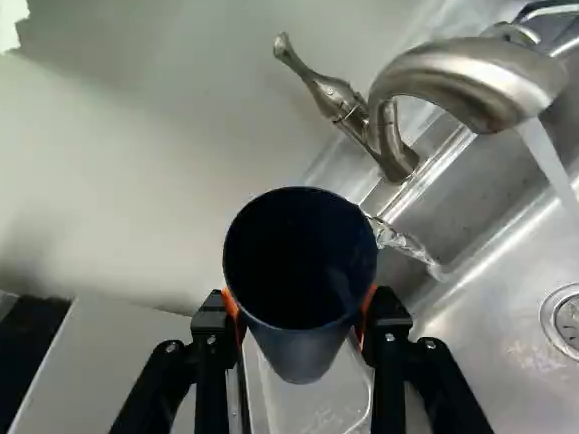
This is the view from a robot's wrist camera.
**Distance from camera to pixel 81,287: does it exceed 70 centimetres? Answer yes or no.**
no

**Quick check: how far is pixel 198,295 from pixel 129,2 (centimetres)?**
around 51.0 centimetres

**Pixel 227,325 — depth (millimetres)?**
around 126 millimetres

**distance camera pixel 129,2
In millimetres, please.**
around 308 millimetres

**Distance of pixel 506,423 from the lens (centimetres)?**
around 30.0 centimetres

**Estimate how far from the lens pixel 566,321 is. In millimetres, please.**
around 309 millimetres

